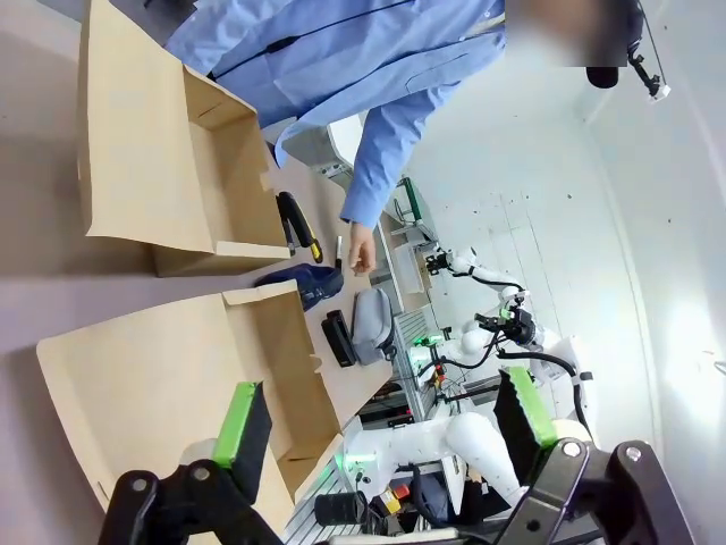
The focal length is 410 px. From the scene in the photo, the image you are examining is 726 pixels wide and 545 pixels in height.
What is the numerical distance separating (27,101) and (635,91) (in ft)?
10.74

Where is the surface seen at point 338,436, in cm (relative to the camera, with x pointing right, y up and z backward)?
(-3.5, -22.7, -56.2)

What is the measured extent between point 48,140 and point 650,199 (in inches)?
133.42

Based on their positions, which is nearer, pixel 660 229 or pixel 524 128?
pixel 660 229

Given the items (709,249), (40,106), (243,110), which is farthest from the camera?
(709,249)

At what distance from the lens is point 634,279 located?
9.894 ft

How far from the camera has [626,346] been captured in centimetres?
303.6

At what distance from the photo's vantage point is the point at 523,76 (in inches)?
105.71

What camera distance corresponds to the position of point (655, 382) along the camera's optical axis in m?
2.94

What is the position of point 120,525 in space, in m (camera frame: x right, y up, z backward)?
(-0.054, -0.055, -0.068)

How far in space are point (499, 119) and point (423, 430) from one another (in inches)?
119.08

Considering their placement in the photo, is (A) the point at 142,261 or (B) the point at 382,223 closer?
(A) the point at 142,261

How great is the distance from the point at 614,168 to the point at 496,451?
3067mm

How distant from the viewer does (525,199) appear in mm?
3281

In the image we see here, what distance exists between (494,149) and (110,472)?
11.866ft

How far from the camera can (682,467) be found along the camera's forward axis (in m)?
2.51

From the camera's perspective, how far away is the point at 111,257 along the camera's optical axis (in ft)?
1.20

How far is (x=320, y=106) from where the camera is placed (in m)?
0.73

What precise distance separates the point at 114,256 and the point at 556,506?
1.394ft

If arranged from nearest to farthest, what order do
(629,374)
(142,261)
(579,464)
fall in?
(579,464), (142,261), (629,374)

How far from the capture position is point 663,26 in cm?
169.4

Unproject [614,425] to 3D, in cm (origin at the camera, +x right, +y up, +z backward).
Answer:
(224.9, -131.1, -304.1)
